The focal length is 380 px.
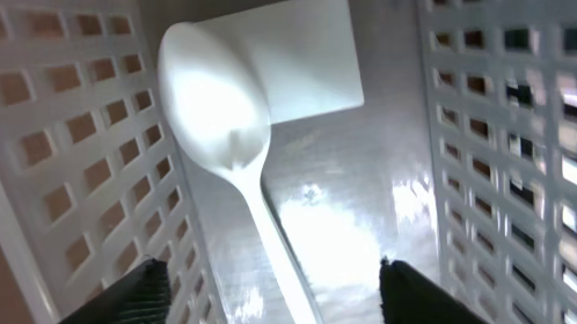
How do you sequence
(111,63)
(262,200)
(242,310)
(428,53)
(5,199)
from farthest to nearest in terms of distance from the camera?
(242,310) > (262,200) > (428,53) > (111,63) > (5,199)

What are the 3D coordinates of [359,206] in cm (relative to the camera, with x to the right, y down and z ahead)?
(3.1, 1.9, 16.7)

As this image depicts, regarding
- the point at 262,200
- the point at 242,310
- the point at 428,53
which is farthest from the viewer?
the point at 242,310

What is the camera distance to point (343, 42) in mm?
145

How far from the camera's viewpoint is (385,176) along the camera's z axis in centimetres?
16.3

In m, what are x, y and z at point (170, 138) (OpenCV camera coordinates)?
(-0.048, -0.010, 0.150)

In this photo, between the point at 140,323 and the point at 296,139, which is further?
the point at 296,139

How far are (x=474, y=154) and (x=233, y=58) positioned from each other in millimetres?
91

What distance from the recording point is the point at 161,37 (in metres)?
0.143

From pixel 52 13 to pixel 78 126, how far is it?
3.0 cm

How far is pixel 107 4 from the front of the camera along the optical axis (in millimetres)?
118

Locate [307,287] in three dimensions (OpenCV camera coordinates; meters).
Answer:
(0.009, 0.059, 0.181)

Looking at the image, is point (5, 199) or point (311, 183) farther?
point (311, 183)

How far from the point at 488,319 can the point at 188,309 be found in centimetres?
11.1

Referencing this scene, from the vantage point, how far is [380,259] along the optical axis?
0.176 meters

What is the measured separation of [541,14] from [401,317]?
71mm

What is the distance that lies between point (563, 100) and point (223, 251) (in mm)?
139

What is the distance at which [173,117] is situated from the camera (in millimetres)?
139

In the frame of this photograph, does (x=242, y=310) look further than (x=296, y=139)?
Yes

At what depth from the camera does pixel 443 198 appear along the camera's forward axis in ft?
0.520

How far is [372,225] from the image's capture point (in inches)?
6.69

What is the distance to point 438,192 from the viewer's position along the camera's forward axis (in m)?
0.162

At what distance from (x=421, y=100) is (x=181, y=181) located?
103mm
